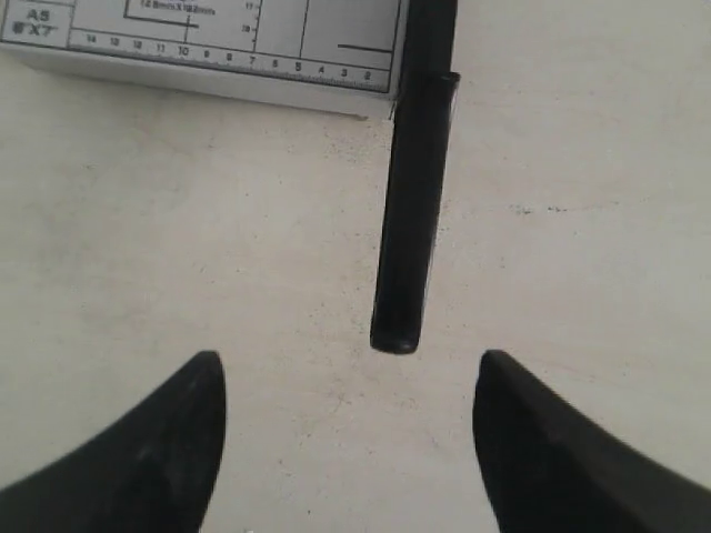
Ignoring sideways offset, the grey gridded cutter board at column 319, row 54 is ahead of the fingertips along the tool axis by 14.8cm.
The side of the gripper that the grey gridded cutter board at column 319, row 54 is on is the left.
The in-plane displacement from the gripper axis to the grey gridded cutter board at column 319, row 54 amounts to 1.3cm to the left and 6.5cm up.
